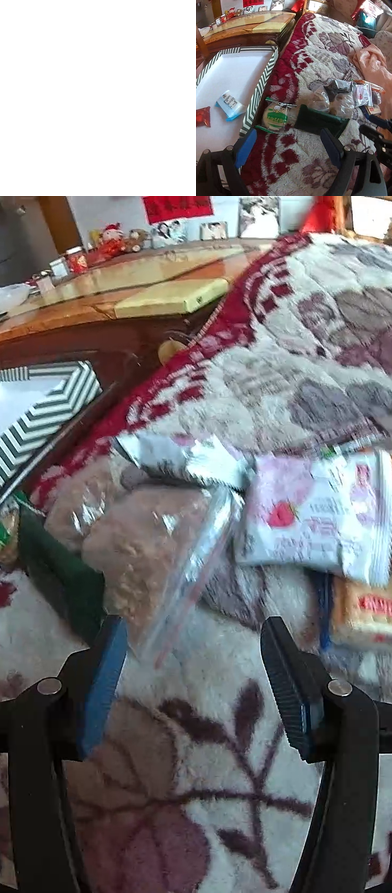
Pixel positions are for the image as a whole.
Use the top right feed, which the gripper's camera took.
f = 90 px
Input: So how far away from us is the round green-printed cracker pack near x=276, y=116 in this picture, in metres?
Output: 0.160 metres
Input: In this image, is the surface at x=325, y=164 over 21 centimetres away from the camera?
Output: no
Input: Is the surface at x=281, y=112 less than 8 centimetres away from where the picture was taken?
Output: no
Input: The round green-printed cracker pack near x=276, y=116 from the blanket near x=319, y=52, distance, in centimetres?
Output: 29.3 centimetres
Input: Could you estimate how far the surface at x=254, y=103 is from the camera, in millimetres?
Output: 147 millimetres
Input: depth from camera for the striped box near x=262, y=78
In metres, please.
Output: 0.165 metres
